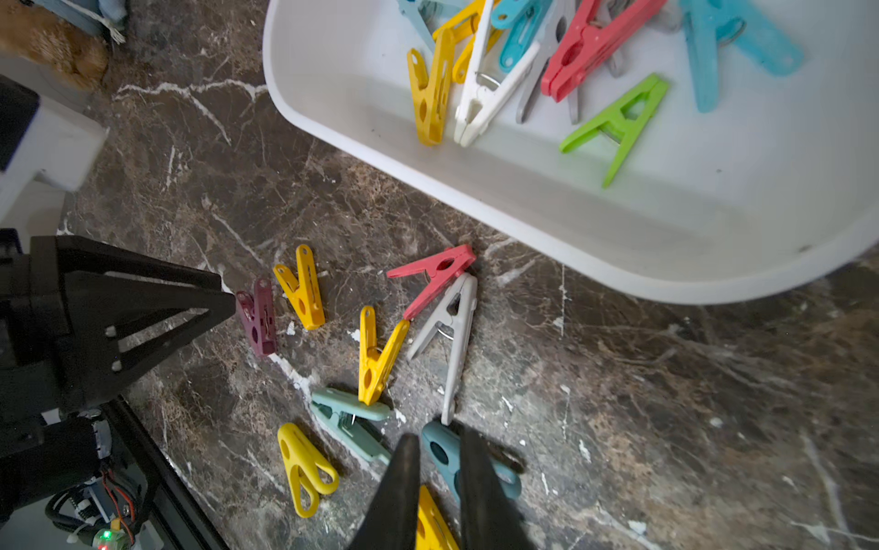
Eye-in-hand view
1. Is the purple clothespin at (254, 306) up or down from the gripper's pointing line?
down
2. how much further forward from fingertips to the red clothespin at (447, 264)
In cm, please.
10.1 centimeters
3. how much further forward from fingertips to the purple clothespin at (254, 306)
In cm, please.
13.7 centimeters
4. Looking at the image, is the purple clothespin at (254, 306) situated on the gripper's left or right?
left
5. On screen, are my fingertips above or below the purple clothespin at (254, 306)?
below
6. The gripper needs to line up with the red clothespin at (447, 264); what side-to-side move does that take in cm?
right 0.4 centimeters
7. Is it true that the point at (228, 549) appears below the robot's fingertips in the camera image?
yes
